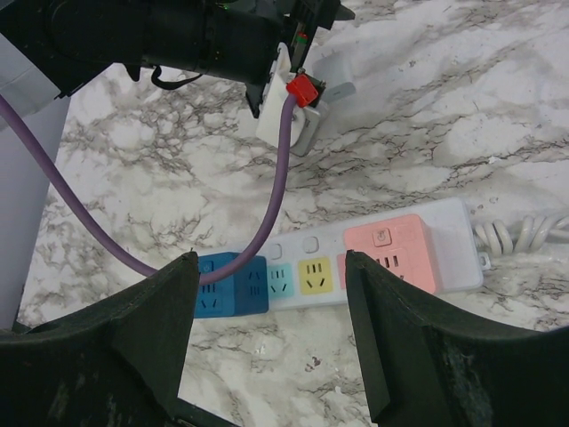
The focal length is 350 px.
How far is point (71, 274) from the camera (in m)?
0.58
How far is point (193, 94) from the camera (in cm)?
51.8
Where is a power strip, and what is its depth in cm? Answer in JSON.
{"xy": [423, 242], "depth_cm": 24.6}
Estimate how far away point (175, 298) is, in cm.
11.8
